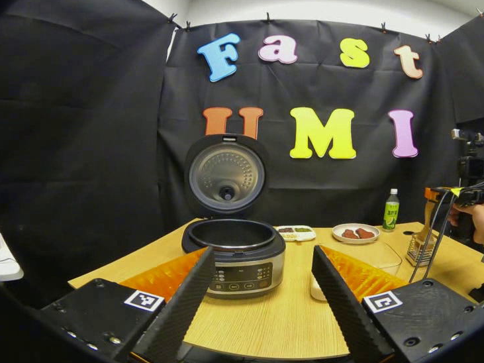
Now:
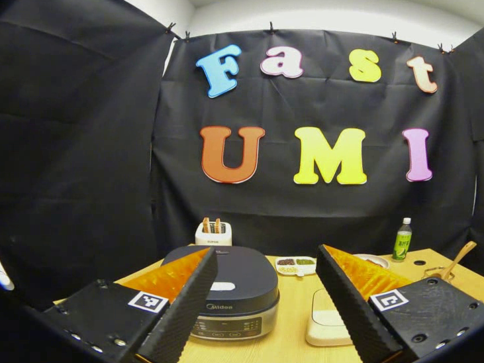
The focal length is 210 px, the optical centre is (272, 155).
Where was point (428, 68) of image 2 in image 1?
[415, 56]
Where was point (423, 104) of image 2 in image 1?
[408, 88]
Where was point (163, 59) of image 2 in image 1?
[165, 47]
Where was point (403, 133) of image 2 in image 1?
[389, 114]
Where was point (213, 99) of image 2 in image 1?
[214, 82]
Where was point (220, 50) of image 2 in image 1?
[220, 39]
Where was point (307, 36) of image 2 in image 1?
[301, 25]
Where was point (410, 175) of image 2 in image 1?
[396, 152]
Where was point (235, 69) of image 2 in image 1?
[234, 56]
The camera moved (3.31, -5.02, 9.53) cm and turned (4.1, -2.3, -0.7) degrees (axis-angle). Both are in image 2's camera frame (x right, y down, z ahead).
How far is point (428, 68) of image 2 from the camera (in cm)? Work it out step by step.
In image 1: (415, 56)
Lens distortion: too large to triangulate
Depth ≈ 87.2 cm
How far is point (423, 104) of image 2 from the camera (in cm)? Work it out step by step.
In image 1: (408, 88)
Lens distortion: too large to triangulate
Depth ≈ 87.0 cm
